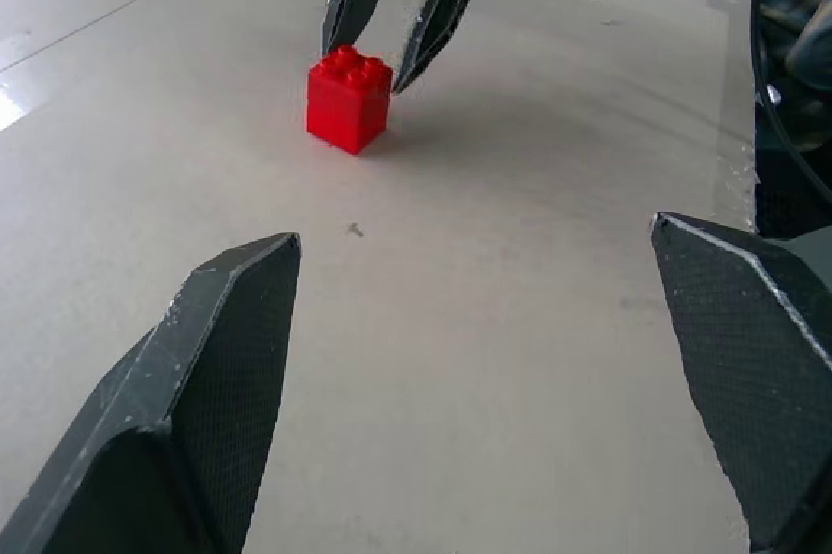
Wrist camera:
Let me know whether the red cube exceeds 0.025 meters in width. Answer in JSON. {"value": true}
